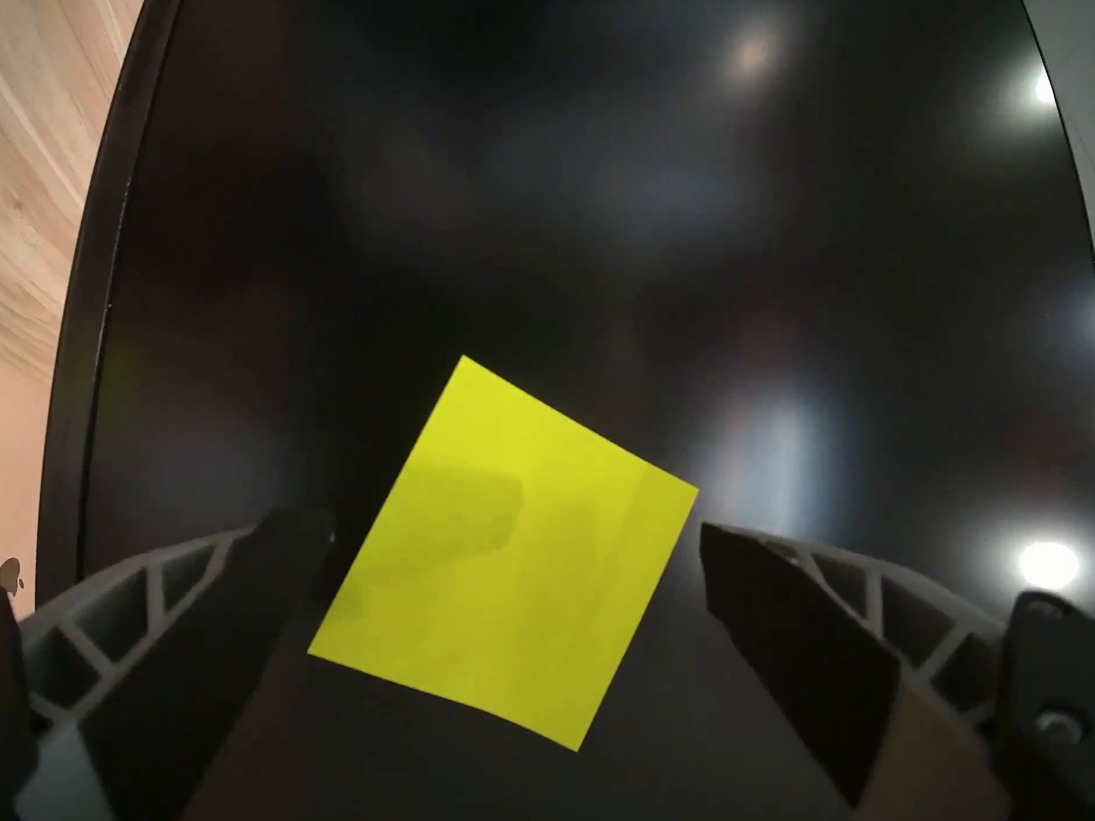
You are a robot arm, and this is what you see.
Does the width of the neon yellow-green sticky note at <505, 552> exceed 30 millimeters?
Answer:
yes
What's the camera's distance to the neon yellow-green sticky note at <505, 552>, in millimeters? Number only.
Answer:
145
